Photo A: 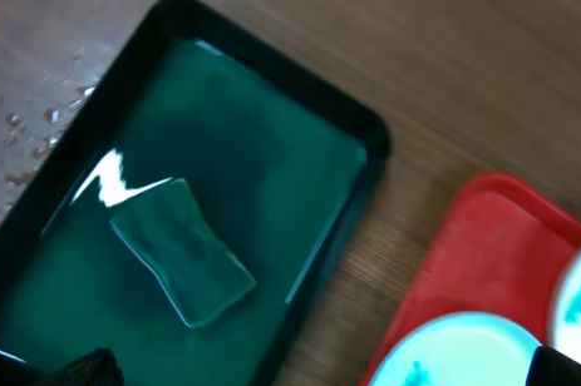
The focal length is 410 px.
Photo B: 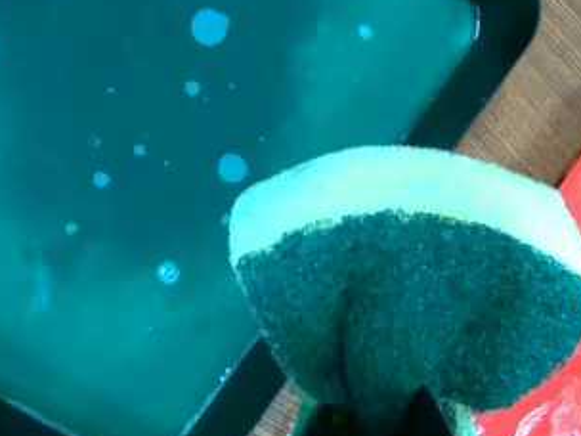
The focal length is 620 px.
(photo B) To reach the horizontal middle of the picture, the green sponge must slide left.
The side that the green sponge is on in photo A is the left.
